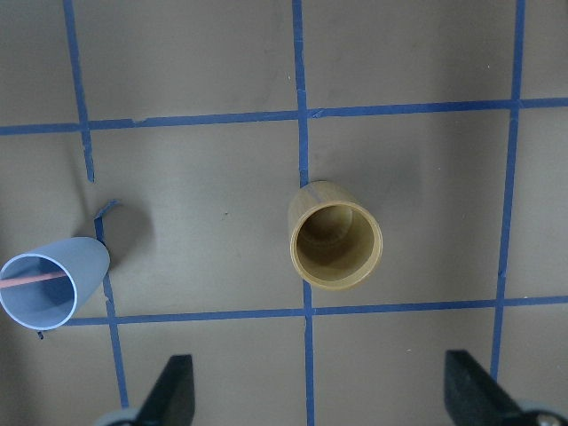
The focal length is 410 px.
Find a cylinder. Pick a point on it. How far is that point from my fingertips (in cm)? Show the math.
Where the fingertips would meet: pixel (316, 361), depth ≈ 16.0 cm
Cylinder: pixel (335, 239), depth ≈ 48.3 cm
Ahead = object depth - fingertip depth = 48.3 - 16.0 = 32.3 cm
Right of the fingertips ≈ 4.7 cm
Down from the fingertips ≈ -2.7 cm
Straight-line distance = √(ahead² + right² + down²) = √(32.3² + 4.7² + (-2.7)²) = 32.8 cm
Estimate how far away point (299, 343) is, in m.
0.526
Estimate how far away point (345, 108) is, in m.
0.462
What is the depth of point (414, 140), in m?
0.470
